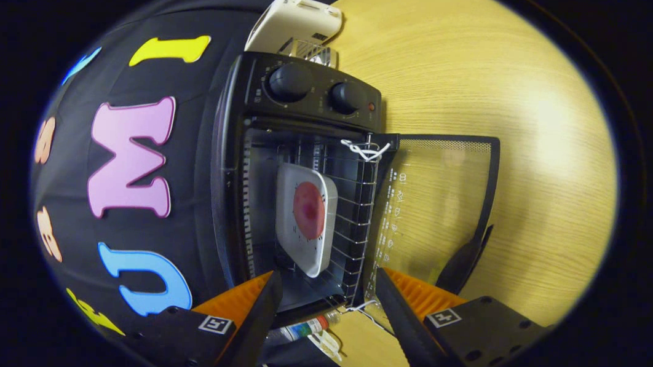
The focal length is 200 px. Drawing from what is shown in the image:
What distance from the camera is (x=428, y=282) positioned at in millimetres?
202

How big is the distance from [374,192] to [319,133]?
97 mm

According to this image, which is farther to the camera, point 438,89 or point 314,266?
point 314,266

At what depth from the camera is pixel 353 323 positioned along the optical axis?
31.2cm

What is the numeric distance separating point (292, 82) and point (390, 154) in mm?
144

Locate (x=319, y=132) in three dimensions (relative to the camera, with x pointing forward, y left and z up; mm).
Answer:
(197, 7, 59)

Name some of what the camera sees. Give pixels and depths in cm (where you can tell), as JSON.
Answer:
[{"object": "toaster oven", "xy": [263, 209]}, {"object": "white plate", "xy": [305, 218], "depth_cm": 26.4}]

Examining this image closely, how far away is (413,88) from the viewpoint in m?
0.215

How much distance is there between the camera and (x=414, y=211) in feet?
0.747

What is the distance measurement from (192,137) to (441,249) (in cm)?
60.9

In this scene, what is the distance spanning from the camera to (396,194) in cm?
24.9

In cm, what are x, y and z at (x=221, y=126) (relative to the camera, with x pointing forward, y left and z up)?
(13.2, 7.9, 5.0)

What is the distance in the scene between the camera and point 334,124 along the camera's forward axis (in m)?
0.202

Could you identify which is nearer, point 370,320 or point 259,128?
point 259,128

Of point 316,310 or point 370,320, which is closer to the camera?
point 316,310

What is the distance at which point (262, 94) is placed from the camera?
5.60 inches

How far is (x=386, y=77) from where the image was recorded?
0.811 ft

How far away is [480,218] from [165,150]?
65.8 centimetres
